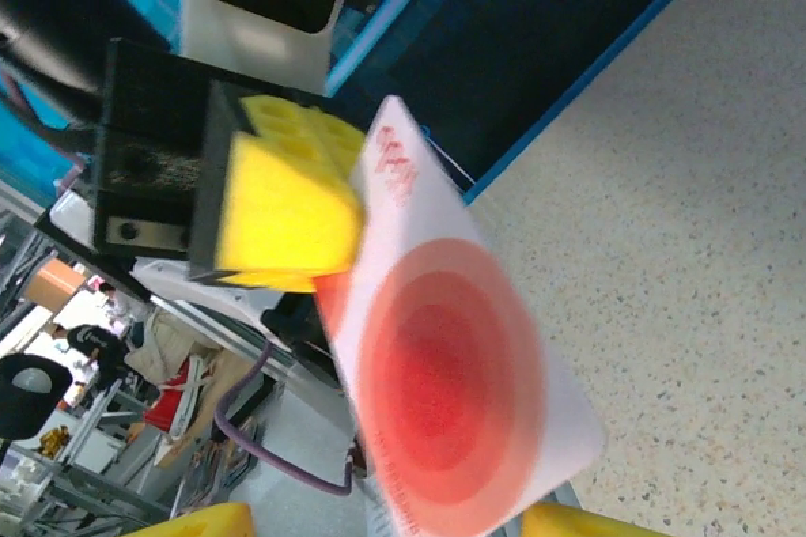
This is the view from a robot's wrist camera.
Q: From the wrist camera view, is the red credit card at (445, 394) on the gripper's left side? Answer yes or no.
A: No.
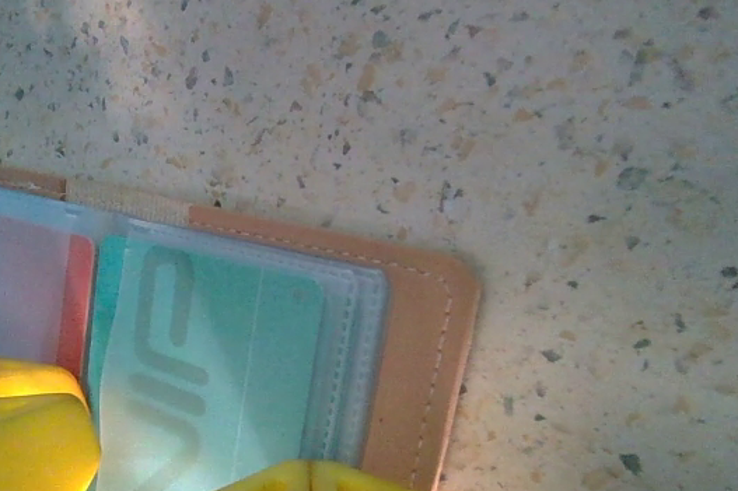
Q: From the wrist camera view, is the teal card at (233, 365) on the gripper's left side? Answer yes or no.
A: Yes.
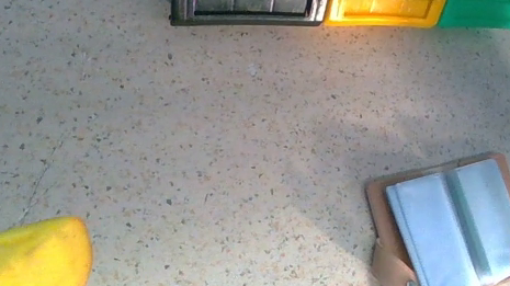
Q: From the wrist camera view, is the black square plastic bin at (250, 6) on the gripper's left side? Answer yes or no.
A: Yes.
